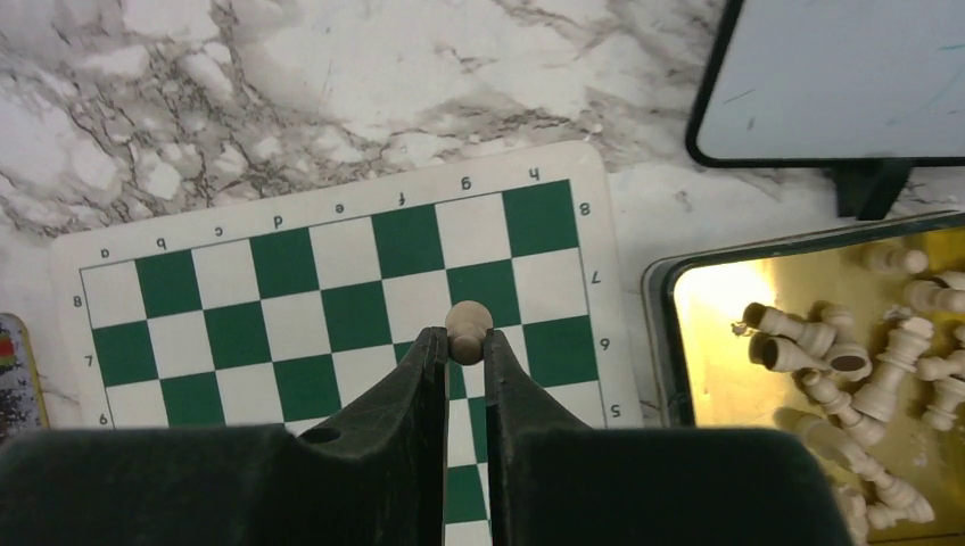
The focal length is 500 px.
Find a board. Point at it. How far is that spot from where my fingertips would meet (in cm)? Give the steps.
Where the fingertips would meet: pixel (467, 339), depth ≈ 14.9 cm
Board: pixel (343, 265), depth ≈ 28.1 cm
Forward = object depth - fingertip depth = 28.1 - 14.9 = 13.2 cm
Right of the fingertips ≈ -7.6 cm
Down from the fingertips ≈ -2.5 cm
Straight-line distance = √(forward² + right² + down²) = √(13.2² + (-7.6)² + (-2.5)²) = 15.4 cm
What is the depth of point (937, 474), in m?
0.26
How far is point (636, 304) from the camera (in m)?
0.27
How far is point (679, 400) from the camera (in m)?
0.22
